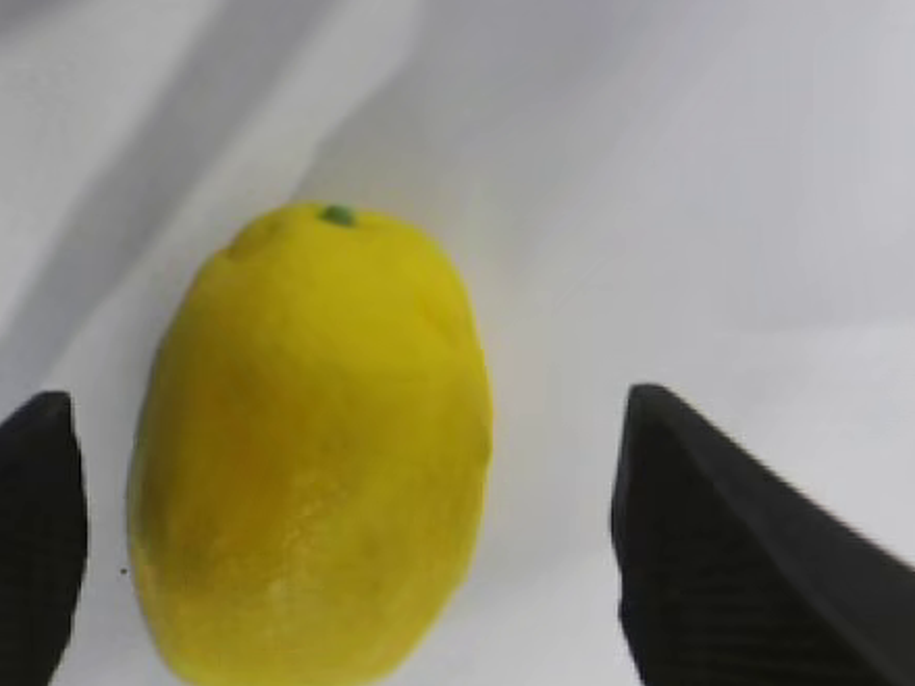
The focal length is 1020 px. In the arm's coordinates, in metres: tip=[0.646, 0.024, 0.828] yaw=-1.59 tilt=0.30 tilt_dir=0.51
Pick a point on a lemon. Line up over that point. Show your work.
Lemon: at (306, 450)
Where the gripper would land: (350, 435)
Offset right in the picture ≈ -0.005 m
Offset up in the picture ≈ -0.002 m
Picture right, in the arm's axes = (cos(yaw), sin(yaw)) = (cos(-1.59), sin(-1.59)) = (-0.019, -1.000)
Picture up, in the arm's axes = (-sin(yaw), cos(yaw)) = (1.000, -0.019)
Move = offset right · picture right + offset up · picture up = -0.005 · (-0.019, -1.000) + (-0.002) · (1.000, -0.019) = (-0.002, 0.005) m
New position = tip + move = (0.646, 0.024) + (-0.002, 0.005) = (0.644, 0.029) m
Length of the move = √((-0.002)² + 0.005²) = 0.005 m
Already lined up (within 0.02 m)? 0.005 < 0.02, so yes
